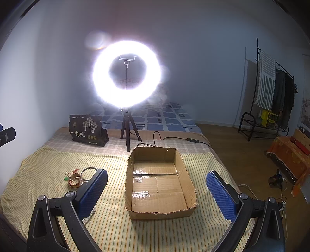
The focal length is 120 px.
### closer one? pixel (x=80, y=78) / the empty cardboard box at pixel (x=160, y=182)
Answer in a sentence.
Between pixel (x=80, y=78) and the empty cardboard box at pixel (x=160, y=182), the one closer to the camera is the empty cardboard box at pixel (x=160, y=182).

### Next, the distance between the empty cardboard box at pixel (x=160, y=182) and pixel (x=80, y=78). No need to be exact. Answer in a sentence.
The distance of the empty cardboard box at pixel (x=160, y=182) from pixel (x=80, y=78) is about 1.03 meters.

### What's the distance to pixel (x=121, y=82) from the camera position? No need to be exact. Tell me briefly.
The depth of pixel (x=121, y=82) is 0.46 meters.

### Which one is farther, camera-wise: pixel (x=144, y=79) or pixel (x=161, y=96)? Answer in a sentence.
Of pixel (x=144, y=79) and pixel (x=161, y=96), the more distant from the viewpoint is pixel (x=161, y=96).

